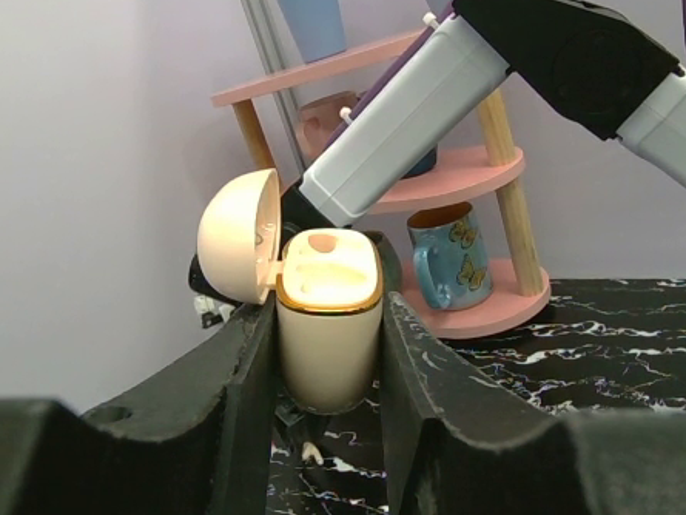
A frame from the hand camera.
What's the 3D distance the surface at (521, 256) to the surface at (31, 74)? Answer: 622 millimetres
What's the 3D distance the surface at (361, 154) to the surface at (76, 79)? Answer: 483 millimetres
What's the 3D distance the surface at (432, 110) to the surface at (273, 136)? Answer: 622 millimetres
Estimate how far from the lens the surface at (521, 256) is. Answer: 716 millimetres
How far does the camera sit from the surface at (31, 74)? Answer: 696 millimetres
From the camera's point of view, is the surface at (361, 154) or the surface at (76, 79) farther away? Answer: the surface at (76, 79)
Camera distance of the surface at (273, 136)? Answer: 998 millimetres
